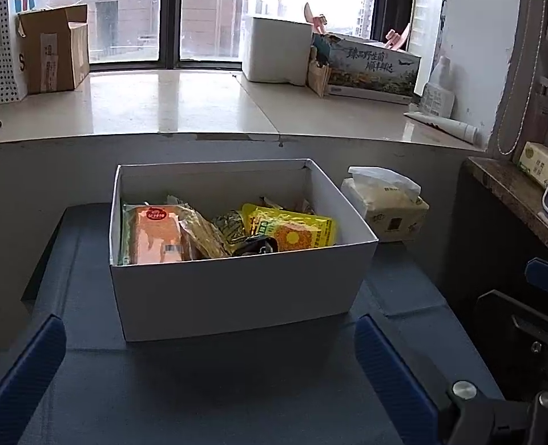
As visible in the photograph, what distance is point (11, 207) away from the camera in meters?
0.512

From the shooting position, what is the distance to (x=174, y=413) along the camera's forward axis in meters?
0.301

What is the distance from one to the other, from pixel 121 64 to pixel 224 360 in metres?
0.931

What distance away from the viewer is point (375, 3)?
3.338ft

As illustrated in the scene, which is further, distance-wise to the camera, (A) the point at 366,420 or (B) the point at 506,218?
(B) the point at 506,218

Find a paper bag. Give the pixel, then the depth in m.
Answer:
(5, 19), 0.500 m

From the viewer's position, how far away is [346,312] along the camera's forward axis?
1.481 feet

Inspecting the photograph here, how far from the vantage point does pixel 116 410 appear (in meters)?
0.286

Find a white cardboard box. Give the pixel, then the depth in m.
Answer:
(236,292), 0.356 m

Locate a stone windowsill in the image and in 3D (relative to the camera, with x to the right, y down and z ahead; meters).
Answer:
(173,110), at (-0.187, -0.215, 0.626)

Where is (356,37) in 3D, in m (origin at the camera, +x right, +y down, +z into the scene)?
(0.310, -0.633, 1.080)

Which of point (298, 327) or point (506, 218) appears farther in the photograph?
point (506, 218)

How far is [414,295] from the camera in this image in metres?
0.494

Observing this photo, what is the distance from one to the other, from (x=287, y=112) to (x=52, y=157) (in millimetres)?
464

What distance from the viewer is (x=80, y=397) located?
0.284 m

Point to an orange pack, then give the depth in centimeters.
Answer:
(156, 238), 38.5 centimeters

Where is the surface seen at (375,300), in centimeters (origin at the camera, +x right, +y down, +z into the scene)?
(14.7, 10.9, 47.8)

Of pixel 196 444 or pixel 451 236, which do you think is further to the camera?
pixel 451 236

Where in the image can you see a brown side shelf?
[527,207]

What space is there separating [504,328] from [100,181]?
0.584 m

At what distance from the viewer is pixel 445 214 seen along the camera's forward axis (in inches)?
32.49

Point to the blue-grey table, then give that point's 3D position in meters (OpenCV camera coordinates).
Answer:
(219, 435), at (-0.044, 0.205, 0.291)

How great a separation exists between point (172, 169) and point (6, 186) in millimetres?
328
